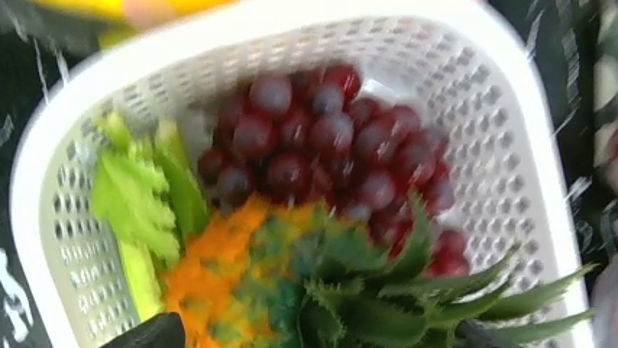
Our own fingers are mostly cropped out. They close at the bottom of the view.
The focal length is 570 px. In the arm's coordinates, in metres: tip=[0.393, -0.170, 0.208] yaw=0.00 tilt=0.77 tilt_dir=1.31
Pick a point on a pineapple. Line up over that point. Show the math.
Pineapple: pixel (255, 297)
Going straight down, the gripper lands at: (271, 282)
Error right in the picture ≈ -0.007 m
Error up in the picture ≈ -0.007 m
Picture right, in the arm's axes = (cos(yaw), sin(yaw)) = (cos(0.00), sin(0.00)) = (1.000, 0.000)
Picture up, in the arm's axes = (-sin(yaw), cos(yaw)) = (0.000, 1.000)
Move = error right × picture right + error up × picture up = -0.007 × (1.000, 0.000) + (-0.007) × (0.000, 1.000) = (-0.007, -0.007) m
Goal = tip + move = (0.393, -0.170) + (-0.007, -0.007) = (0.386, -0.177) m
Length of the move = √((-0.007)² + (-0.007)²) = 0.010 m
Lined up to begin with (within 0.02 m)? 0.010 < 0.02, so yes
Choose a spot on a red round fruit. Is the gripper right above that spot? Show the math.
Red round fruit: pixel (342, 73)
Going straight down, the gripper lands at: (271, 282)
Error right in the picture ≈ 0.045 m
Error up in the picture ≈ 0.096 m
Picture right, in the arm's axes = (cos(yaw), sin(yaw)) = (cos(0.00), sin(0.00)) = (1.000, 0.000)
Picture up, in the arm's axes = (-sin(yaw), cos(yaw)) = (0.000, 1.000)
Move = error right × picture right + error up × picture up = 0.045 × (1.000, 0.000) + 0.096 × (0.000, 1.000) = (0.045, 0.096) m
Goal = tip + move = (0.393, -0.170) + (0.045, 0.096) = (0.438, -0.074) m
Length of the move = √(0.045² + 0.096²) = 0.106 m
Lined up (within 0.02 m)? 0.106 ≥ 0.02, so no
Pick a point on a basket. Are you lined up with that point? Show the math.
Basket: pixel (434, 50)
Going straight down, the gripper lands at: (271, 282)
Error right in the picture ≈ 0.087 m
Error up in the picture ≈ 0.106 m
Picture right, in the arm's axes = (cos(yaw), sin(yaw)) = (cos(0.00), sin(0.00)) = (1.000, 0.000)
Picture up, in the arm's axes = (-sin(yaw), cos(yaw)) = (0.000, 1.000)
Move = error right × picture right + error up × picture up = 0.087 × (1.000, 0.000) + 0.106 × (0.000, 1.000) = (0.087, 0.106) m
Goal = tip + move = (0.393, -0.170) + (0.087, 0.106) = (0.480, -0.064) m
Length of the move = √(0.087² + 0.106²) = 0.137 m
Lined up (within 0.02 m)? 0.137 ≥ 0.02, so no
